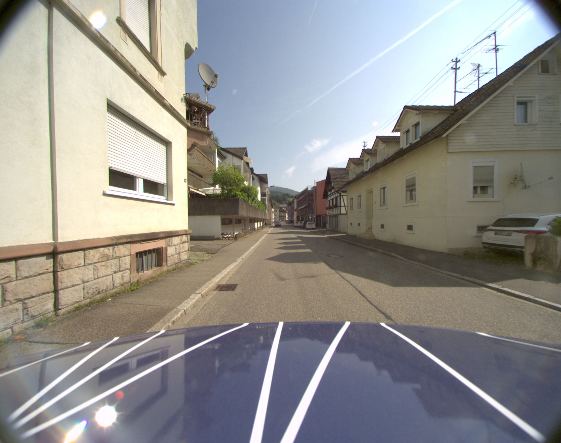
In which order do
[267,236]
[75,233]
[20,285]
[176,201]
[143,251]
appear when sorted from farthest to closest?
[267,236] > [176,201] > [143,251] > [75,233] > [20,285]

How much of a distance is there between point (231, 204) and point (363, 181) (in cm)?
1147

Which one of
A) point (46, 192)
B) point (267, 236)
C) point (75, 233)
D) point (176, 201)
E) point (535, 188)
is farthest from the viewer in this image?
point (267, 236)

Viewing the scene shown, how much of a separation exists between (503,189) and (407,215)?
373 cm

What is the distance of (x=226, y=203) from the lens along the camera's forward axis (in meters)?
15.2

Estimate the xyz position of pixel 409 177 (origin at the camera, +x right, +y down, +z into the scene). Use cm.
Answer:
(712, -258, 1100)

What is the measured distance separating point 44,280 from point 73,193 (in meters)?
1.31

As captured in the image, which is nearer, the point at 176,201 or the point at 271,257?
the point at 176,201

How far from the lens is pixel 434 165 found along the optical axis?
9.14 m

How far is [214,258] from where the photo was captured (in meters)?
8.92

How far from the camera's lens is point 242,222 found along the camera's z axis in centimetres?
2528

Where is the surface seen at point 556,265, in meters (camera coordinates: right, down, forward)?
(7.22, 1.09, 5.16)

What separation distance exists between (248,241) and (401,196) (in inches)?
431

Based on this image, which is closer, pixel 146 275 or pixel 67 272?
pixel 67 272

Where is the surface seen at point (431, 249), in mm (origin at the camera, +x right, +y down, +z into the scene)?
(7125, 1229, 9369)

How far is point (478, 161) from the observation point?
330 inches

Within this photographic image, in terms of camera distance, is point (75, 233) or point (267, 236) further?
point (267, 236)

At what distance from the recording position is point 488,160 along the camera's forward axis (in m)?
8.39

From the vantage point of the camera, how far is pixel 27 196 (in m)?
2.58

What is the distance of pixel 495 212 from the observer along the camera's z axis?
8445 millimetres

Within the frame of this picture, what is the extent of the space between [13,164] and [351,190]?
825 inches

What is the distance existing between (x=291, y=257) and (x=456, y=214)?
290 inches

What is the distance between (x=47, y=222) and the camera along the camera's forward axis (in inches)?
109
